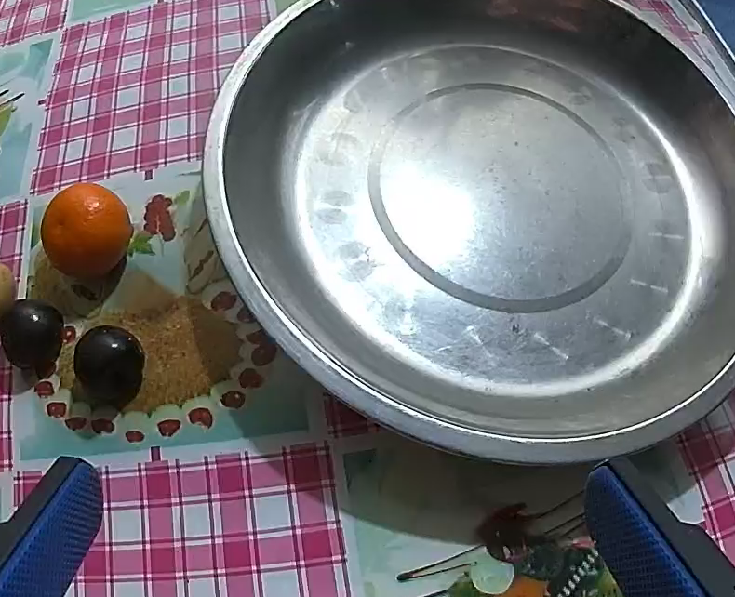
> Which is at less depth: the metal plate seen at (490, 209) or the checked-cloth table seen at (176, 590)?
The checked-cloth table.
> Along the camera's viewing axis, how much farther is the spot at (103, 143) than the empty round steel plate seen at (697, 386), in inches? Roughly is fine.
3 in.
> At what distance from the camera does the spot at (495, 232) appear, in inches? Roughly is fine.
9 in.
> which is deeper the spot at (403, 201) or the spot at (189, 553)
The spot at (403, 201).
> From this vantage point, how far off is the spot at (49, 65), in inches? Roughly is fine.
10 in.
